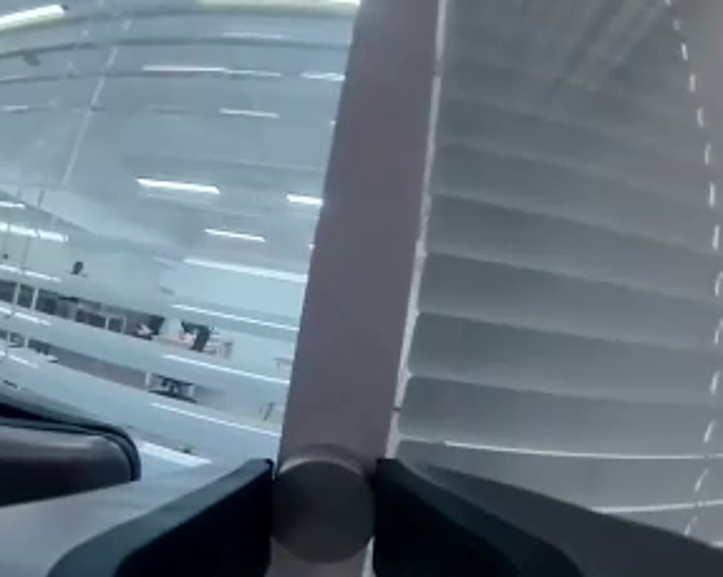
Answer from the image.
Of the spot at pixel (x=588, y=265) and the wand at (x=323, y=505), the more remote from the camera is the spot at pixel (x=588, y=265).
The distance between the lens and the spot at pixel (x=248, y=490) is 3.2 inches.
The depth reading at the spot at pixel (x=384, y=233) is 4.3 inches.
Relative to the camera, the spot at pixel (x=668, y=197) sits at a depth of 6.1 inches.
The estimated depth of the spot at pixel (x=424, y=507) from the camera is 3.1 inches.
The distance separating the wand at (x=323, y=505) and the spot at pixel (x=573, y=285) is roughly 4.9 inches.
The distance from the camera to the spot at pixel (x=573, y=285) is 5.8 inches.
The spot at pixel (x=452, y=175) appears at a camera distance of 5.9 inches.
